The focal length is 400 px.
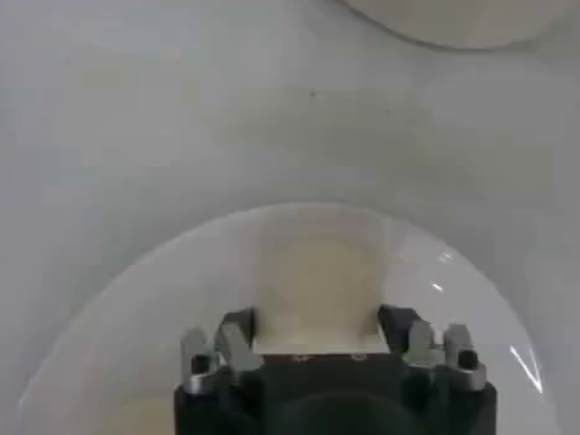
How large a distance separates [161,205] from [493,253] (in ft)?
0.715

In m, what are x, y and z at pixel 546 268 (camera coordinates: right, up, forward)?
(0.181, -0.036, 0.276)

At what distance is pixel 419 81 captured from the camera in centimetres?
27.2

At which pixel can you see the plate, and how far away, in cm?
(126,322), 20.8 cm

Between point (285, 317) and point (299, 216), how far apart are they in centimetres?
5.7

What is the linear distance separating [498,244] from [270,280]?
16.2 cm

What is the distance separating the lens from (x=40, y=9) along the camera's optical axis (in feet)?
0.761

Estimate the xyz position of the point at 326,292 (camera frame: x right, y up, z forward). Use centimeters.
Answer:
(2.1, -4.3, 22.8)

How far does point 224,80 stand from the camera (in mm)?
247

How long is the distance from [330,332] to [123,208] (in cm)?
13.6

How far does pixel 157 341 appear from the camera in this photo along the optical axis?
0.214 m

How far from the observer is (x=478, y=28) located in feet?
0.912

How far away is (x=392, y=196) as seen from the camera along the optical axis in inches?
10.21

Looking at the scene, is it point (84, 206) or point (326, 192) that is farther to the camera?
point (326, 192)

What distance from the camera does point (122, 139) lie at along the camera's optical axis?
9.14 inches

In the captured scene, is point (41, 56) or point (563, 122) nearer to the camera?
point (41, 56)

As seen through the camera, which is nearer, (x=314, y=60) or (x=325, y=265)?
(x=325, y=265)

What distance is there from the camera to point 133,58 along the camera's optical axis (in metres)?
0.238
